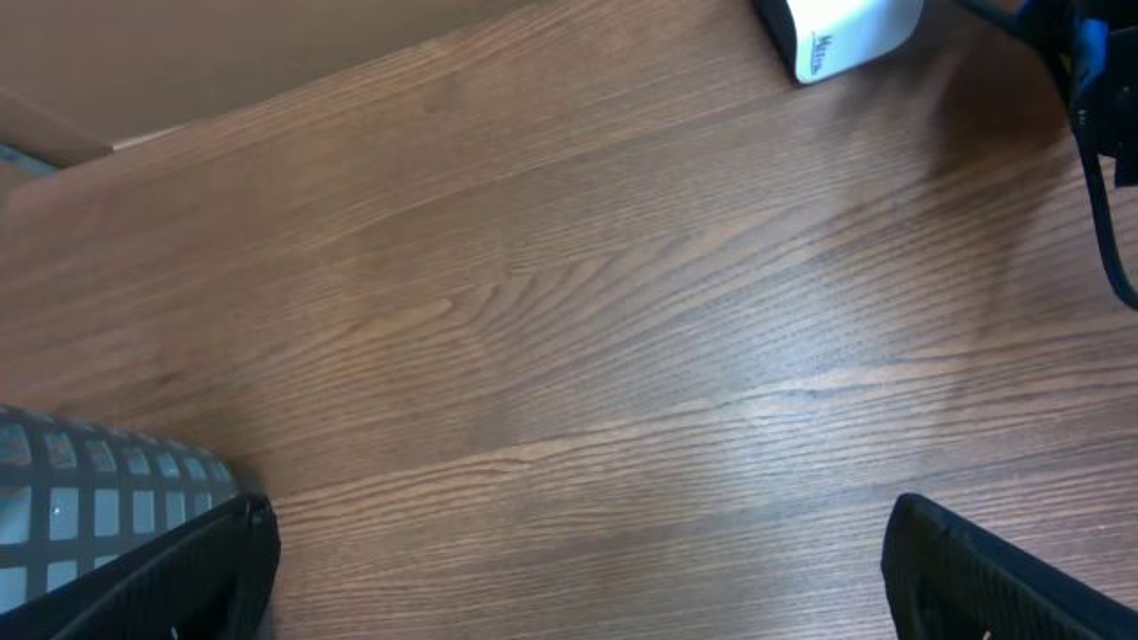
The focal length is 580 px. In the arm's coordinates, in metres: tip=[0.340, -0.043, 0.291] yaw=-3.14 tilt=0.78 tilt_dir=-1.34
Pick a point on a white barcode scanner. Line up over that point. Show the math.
White barcode scanner: pixel (831, 34)
Spot straight below the gripper: (667, 507)
Offset right in the image ≈ 0.124 m
Offset up in the image ≈ 0.309 m
Image right, in the arm's axes = (cos(yaw), sin(yaw)) = (cos(-3.14), sin(-3.14)) = (-1.000, -0.002)
Image up, in the arm's axes = (-sin(yaw), cos(yaw)) = (0.002, -1.000)
Move = offset right × image right + offset up × image up = 0.124 × (-1.000, -0.002) + 0.309 × (0.002, -1.000) = (-0.123, -0.309) m
New position = tip + move = (0.340, -0.043) + (-0.123, -0.309) = (0.217, -0.352) m
Distance to move = √((-0.123)² + (-0.309)²) = 0.333 m
Lined up to begin with (within 0.02 m)? 0.333 ≥ 0.02, so no
